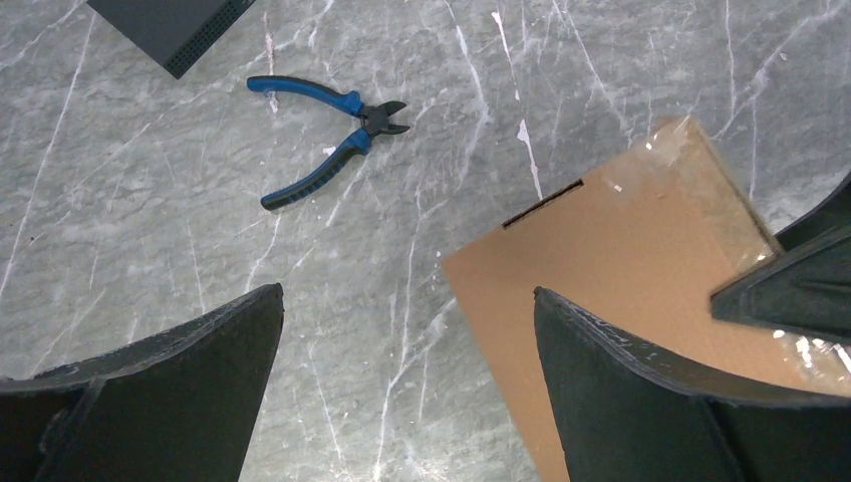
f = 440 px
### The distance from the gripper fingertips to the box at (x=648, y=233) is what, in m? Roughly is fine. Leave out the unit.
0.16

